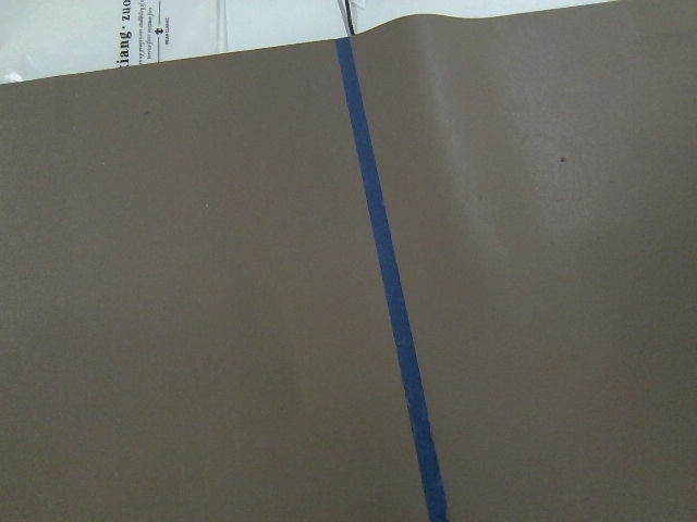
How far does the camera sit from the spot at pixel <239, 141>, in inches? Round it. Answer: 13 inches
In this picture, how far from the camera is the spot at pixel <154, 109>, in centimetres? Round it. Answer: 33 centimetres
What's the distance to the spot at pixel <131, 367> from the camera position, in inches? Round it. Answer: 11 inches
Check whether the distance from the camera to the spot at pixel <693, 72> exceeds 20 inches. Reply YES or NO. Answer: NO
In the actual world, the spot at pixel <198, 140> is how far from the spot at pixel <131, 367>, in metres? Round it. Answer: 0.14 metres
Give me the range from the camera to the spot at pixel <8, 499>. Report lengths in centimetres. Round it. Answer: 26 centimetres
